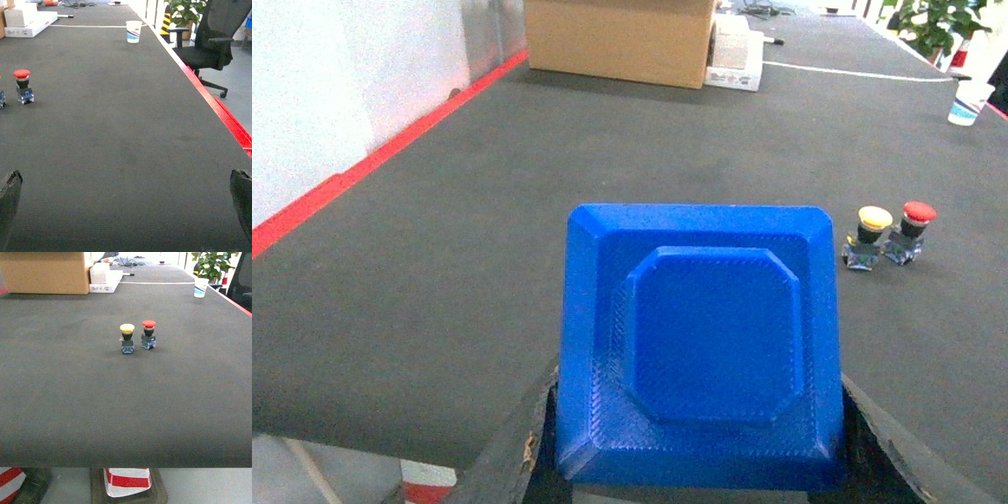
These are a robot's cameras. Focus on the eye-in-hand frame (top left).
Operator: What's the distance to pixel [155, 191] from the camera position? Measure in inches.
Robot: 16.0
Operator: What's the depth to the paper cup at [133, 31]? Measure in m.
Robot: 1.162
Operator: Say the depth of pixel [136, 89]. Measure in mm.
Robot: 749
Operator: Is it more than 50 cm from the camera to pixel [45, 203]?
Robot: no
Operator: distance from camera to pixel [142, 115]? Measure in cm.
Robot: 61.6
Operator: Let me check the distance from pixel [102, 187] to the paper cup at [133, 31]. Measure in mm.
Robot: 921
